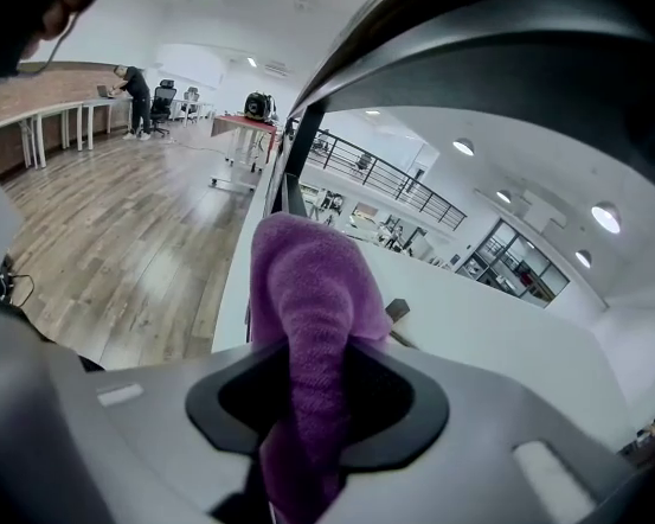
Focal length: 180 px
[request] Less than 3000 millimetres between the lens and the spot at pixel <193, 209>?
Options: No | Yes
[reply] Yes
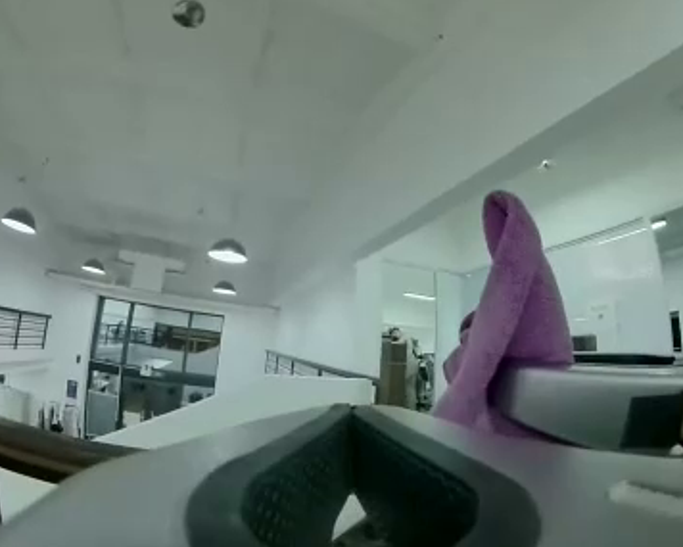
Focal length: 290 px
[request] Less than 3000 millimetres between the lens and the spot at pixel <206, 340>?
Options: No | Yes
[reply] No
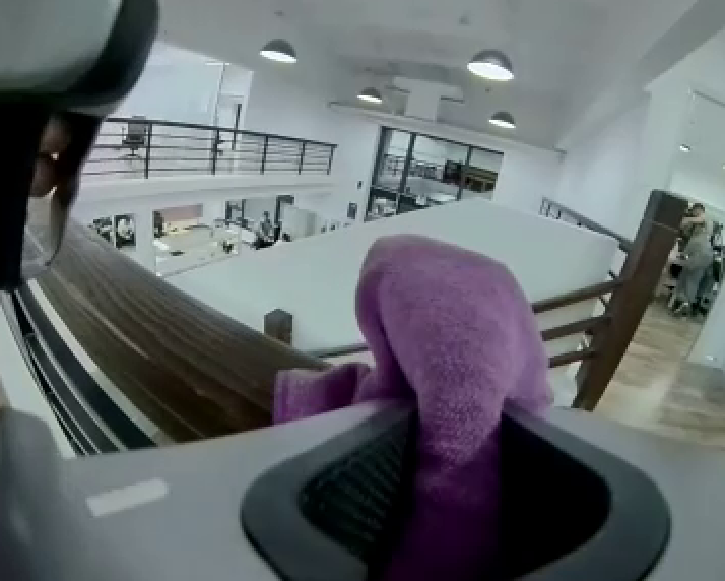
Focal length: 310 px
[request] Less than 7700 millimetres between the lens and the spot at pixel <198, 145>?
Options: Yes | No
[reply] Yes
